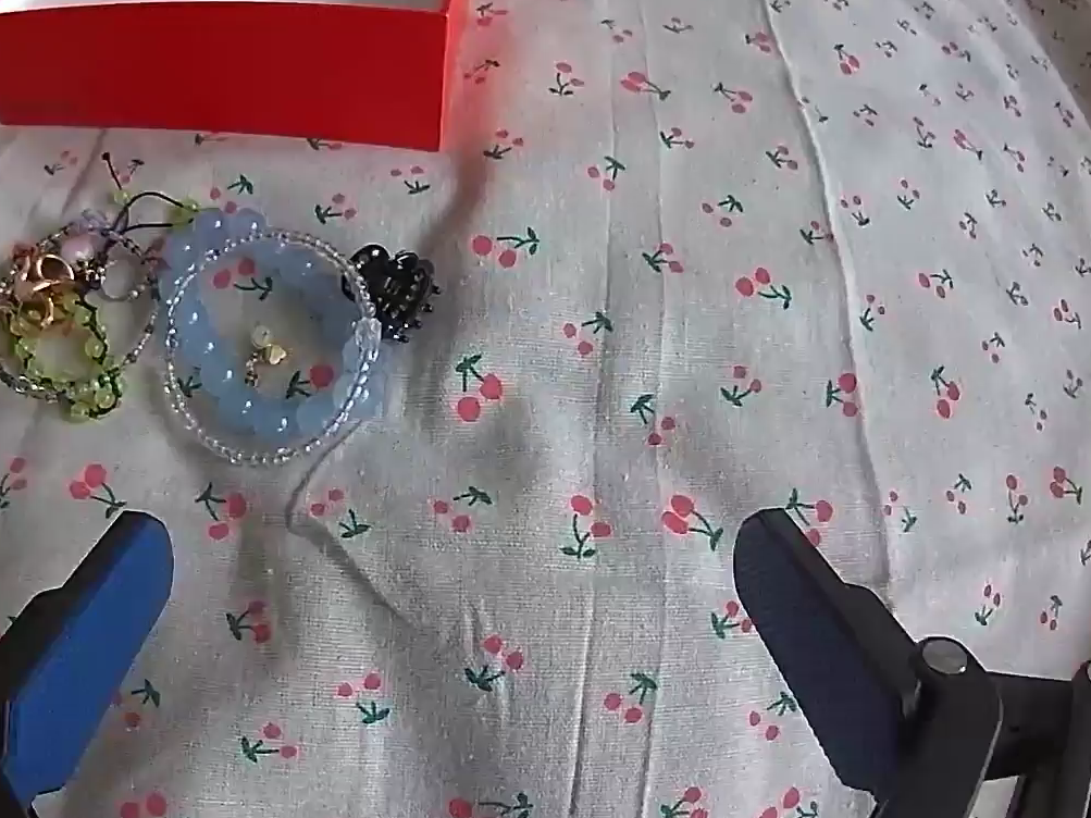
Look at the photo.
1. How far apart are the red box at (65, 28) and the black hair clip at (404, 289) in real space, point to point? Don't use digits.
five inches
2. I want to know how far the red box is from the camera. Don't use digits.
seven inches
